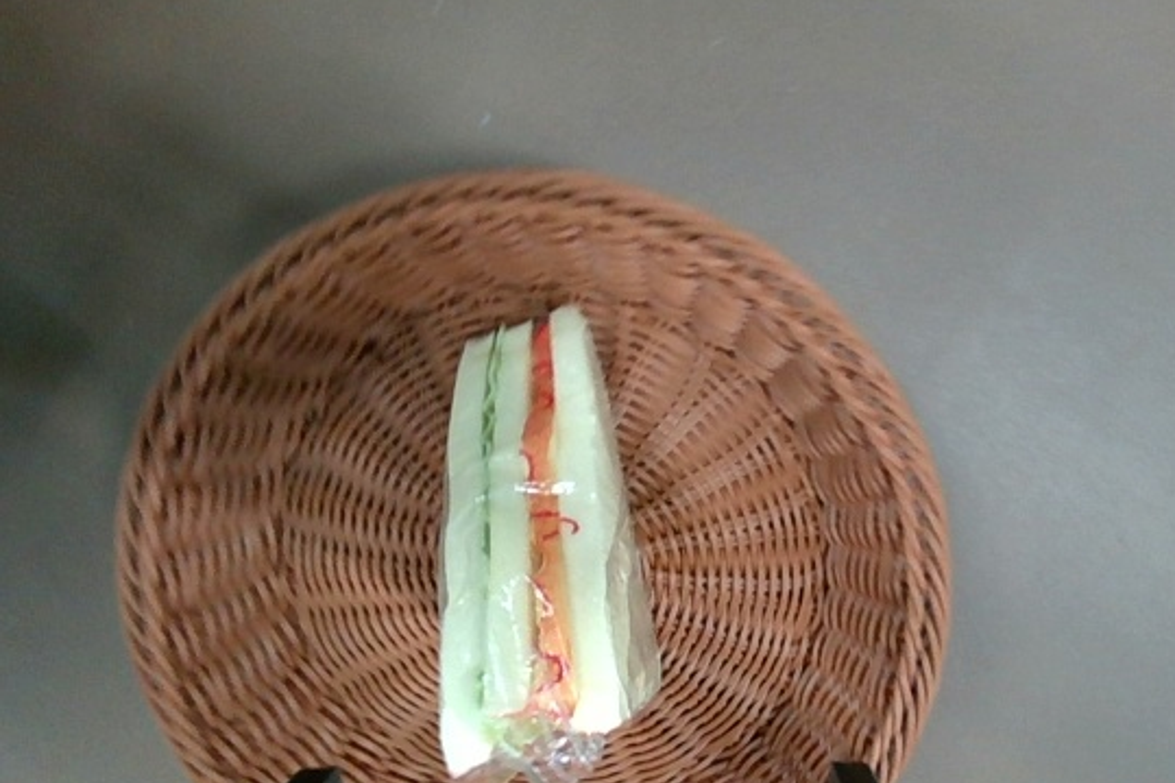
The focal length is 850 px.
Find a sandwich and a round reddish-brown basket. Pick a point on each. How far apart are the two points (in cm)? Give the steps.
Sandwich: at (537, 544), depth ≈ 24.7 cm
Round reddish-brown basket: at (284, 474), depth ≈ 32.8 cm
Gap in the image plane ≈ 11.6 cm
Depth gap = 32.8 - 24.7 = 8.1 cm
Straight-line distance = √(gap in the image plane² + depth gap²) = √(11.6² + 8.1²) = 14.1 cm
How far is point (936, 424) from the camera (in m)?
0.336
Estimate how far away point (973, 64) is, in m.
0.311
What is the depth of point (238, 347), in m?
0.282
